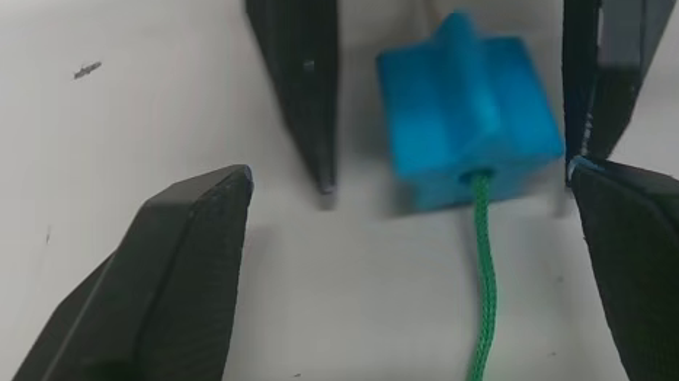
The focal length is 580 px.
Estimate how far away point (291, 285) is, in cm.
11.6
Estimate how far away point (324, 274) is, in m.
0.117
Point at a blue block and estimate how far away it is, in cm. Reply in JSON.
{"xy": [465, 103], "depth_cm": 10.4}
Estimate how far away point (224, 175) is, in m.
0.090
